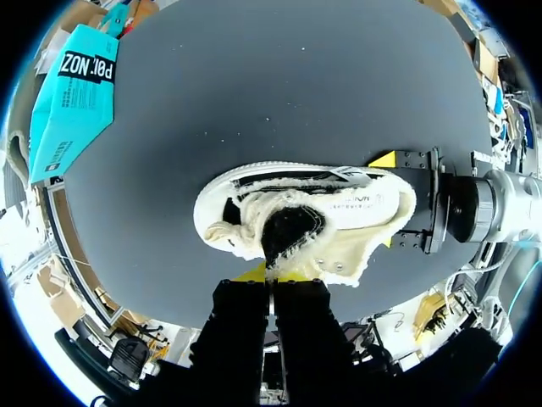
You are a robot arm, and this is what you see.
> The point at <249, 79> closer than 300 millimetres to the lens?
Yes.
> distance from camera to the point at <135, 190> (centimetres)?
22.9 centimetres.
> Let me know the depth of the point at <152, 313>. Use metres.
0.314 metres.
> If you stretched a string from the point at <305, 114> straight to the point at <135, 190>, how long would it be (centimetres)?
27.8 centimetres.
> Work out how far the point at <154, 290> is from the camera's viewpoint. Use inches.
11.2 inches.
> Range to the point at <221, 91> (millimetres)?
188 millimetres.
